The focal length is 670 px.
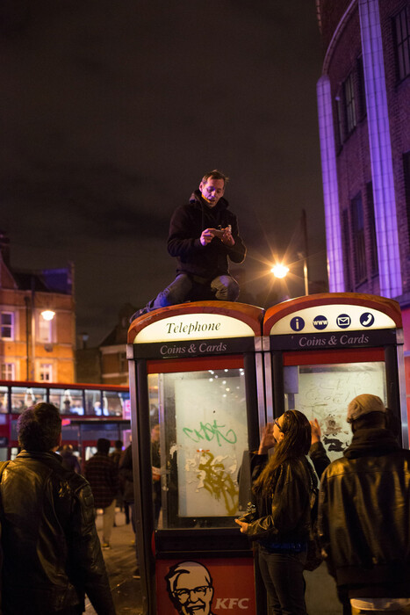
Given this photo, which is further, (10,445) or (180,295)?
(10,445)

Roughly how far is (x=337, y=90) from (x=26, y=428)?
19.2 metres

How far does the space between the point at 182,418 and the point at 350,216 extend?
1391 cm

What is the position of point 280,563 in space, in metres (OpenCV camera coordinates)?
(0.51, 1.73, 4.54)

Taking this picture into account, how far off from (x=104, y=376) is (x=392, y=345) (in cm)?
5968

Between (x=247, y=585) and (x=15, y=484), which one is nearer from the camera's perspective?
(x=15, y=484)

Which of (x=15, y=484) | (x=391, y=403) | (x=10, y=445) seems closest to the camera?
(x=15, y=484)

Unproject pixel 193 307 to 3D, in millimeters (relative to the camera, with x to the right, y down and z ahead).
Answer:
(-110, -4, 6441)

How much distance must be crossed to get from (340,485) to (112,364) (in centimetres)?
6176

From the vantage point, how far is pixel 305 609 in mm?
4621

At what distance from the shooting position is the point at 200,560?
6.13 metres

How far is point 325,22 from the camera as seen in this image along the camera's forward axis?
21266 millimetres

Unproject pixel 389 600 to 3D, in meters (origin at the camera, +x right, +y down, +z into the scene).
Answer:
(0.96, 1.53, 3.50)

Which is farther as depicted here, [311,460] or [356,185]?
[356,185]

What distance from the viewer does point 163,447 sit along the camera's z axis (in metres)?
6.79

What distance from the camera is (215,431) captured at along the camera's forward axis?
6.75 meters

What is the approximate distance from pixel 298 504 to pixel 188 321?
2.46 metres

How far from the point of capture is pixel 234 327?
6336 millimetres

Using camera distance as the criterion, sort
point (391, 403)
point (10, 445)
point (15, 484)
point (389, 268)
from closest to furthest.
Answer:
point (15, 484)
point (391, 403)
point (389, 268)
point (10, 445)

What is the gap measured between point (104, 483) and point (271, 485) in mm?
8653

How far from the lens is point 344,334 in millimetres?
6168

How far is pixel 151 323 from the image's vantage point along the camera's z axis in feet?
21.3

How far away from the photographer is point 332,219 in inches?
815
